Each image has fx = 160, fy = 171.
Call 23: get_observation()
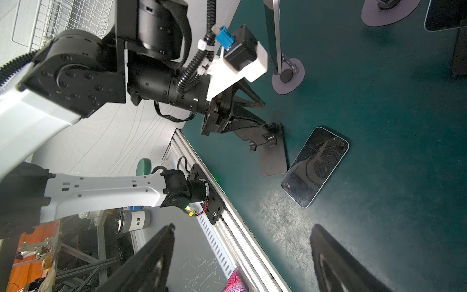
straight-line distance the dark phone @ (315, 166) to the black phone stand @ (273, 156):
101 mm.
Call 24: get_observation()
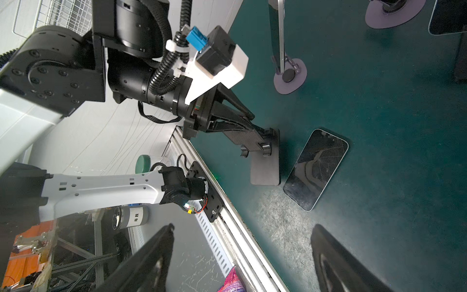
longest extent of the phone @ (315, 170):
148 mm.
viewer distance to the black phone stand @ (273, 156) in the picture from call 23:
394 mm.
